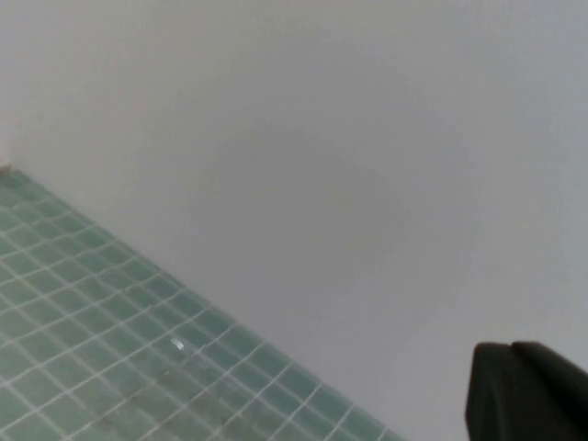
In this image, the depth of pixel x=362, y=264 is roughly 62.3 centimeters.
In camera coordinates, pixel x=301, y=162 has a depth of 62.1 centimeters.
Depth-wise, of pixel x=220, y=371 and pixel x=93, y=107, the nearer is pixel x=220, y=371.
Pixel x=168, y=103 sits 70.5 centimeters from the camera.
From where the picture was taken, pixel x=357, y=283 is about 63.6 centimeters away.
